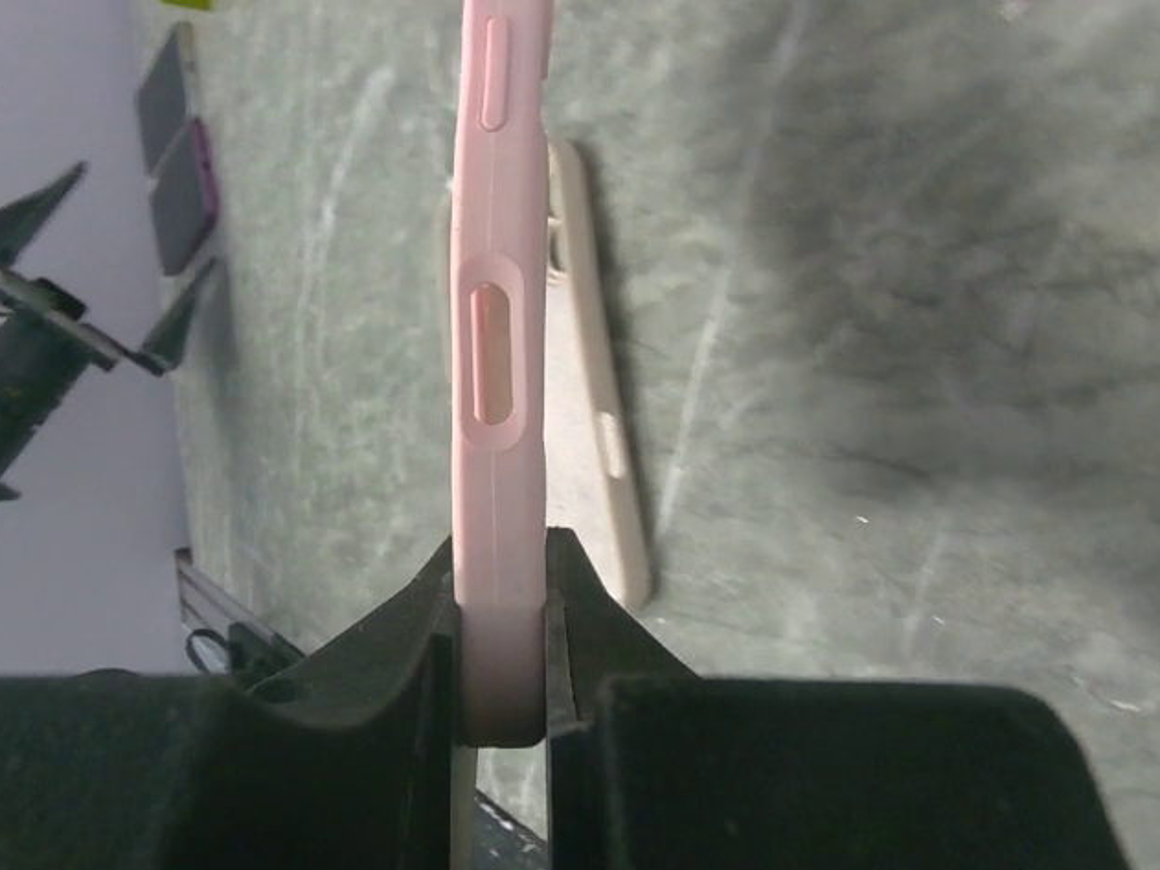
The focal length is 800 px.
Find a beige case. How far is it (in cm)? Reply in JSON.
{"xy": [594, 506], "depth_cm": 24.9}
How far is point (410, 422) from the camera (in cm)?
35.6
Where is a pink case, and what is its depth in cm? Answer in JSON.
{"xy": [502, 170], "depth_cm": 10.7}
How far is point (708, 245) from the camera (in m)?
0.209
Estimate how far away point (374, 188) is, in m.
0.357
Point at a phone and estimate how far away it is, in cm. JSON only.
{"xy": [184, 201], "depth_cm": 58.9}
